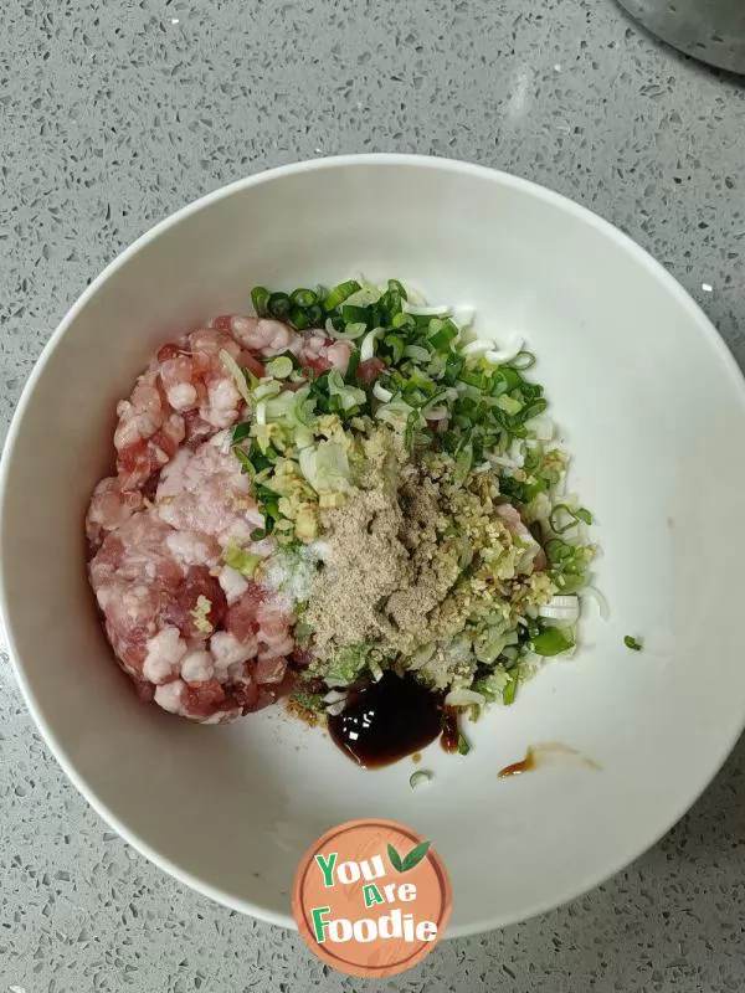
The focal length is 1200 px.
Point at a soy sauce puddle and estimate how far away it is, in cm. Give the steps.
Position in the image: (389, 721)
Edges: (332, 736), (448, 708)
Size in pixels = sqrt((448 - 332)^2 + (736 - 708)^2) = 119 px
Physical size ≈ 4.0 cm
Depth = focal length * physical size / size in pixels = 1200 * 4.0 / 119 = 40.3 cm
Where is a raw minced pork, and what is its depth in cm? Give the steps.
Position in the image: (190, 529)
Edges: (183, 715), (205, 328)
Size in pixels = sqrt((205 - 183)^2 + (715 - 328)^2) = 388 px
Physical size ≈ 12.1 cm
Depth = focal length * physical size / size in pixels = 1200 * 12.1 / 388 = 37.4 cm
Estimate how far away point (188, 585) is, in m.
0.37
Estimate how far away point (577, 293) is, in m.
0.39
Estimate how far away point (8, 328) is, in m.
0.42
